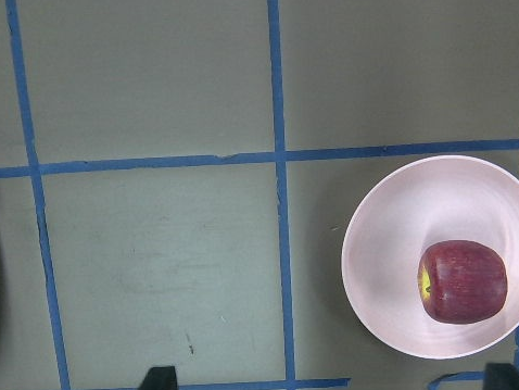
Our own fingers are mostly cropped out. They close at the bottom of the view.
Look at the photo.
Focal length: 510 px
How far in the gripper's pointing direction does the small deep pink bowl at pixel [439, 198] lie beyond the fingertips, in mm?
=> 347 millimetres.
How far in the gripper's pointing direction does the dark red apple lie beyond the fingertips, in mm?
=> 274 millimetres.
Quick one: lateral offset from the jaws to the dark red apple, in mm?
=> Right 128 millimetres.
Align with the small deep pink bowl: left or right?
=> Right.
